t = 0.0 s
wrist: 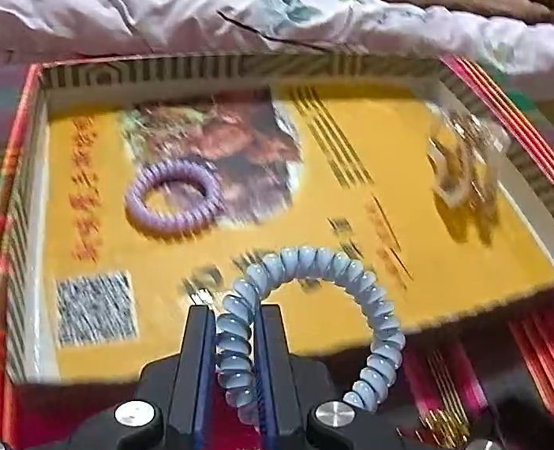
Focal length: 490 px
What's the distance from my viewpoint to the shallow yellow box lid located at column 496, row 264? 282 millimeters
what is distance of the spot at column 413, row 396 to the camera 219 millimeters
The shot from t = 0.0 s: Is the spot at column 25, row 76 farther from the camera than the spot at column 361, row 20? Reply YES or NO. NO
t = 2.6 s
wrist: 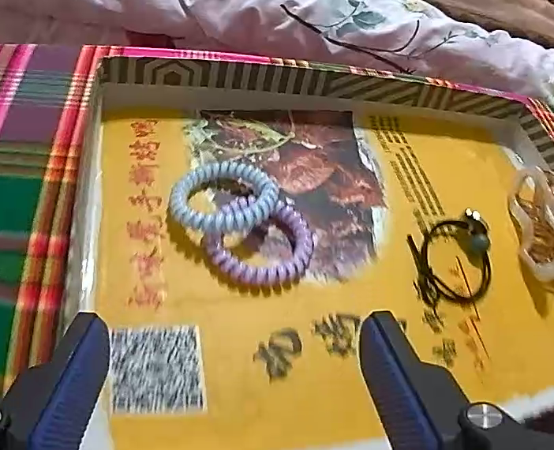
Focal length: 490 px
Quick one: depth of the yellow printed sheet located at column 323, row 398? 202 millimeters
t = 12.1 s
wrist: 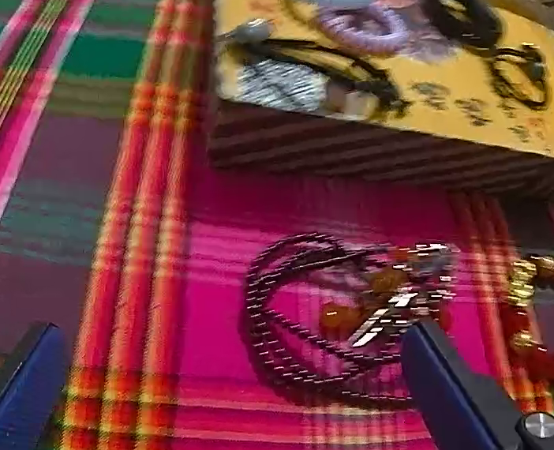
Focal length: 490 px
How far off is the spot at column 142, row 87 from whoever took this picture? 200 millimeters
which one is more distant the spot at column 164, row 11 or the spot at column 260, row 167 the spot at column 164, row 11
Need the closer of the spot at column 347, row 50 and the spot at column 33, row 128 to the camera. the spot at column 33, row 128
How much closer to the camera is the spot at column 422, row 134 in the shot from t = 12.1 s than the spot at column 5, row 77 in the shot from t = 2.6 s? 110 millimeters
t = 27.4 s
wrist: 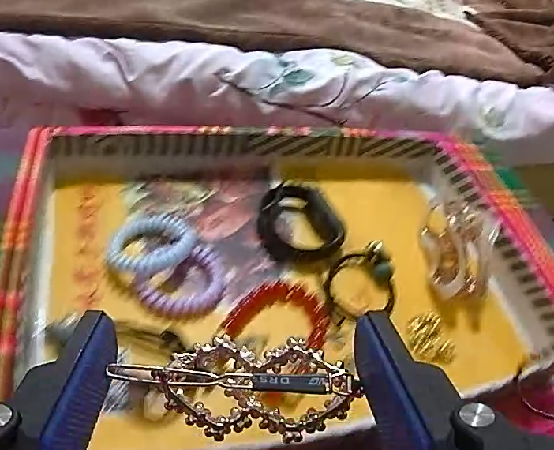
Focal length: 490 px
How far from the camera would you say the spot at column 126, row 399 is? 227 millimeters
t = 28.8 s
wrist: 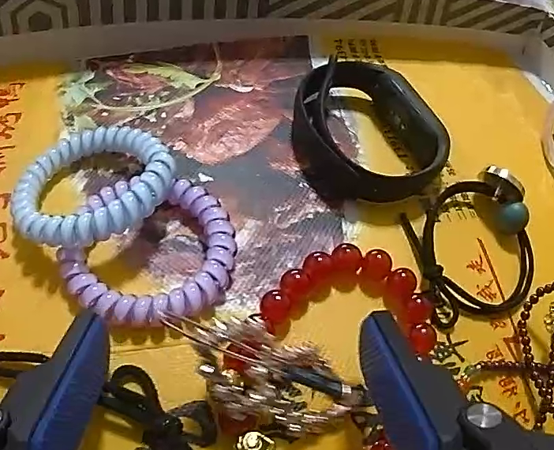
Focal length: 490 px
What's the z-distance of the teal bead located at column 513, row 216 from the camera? 168 millimeters
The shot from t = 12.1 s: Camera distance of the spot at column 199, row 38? 230 millimeters
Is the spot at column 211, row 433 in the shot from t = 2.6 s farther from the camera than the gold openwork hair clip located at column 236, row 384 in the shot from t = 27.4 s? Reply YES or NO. YES
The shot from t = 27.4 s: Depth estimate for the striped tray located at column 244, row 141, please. 365 millimeters
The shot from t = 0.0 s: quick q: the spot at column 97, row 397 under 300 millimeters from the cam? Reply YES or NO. YES
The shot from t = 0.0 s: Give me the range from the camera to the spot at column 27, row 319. 203 millimeters
